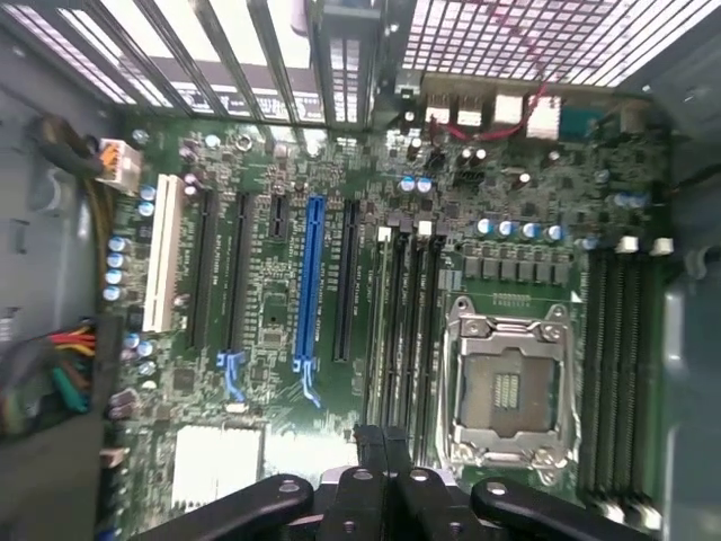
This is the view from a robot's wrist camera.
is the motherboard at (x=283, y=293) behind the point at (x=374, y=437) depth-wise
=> Yes.
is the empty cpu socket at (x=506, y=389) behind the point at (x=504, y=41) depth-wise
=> Yes.
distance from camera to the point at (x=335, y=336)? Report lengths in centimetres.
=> 24.9cm.
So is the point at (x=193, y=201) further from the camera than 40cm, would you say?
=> No.
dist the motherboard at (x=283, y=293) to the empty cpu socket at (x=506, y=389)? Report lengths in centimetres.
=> 13.8cm.
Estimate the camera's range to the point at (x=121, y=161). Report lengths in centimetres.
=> 23.2cm.
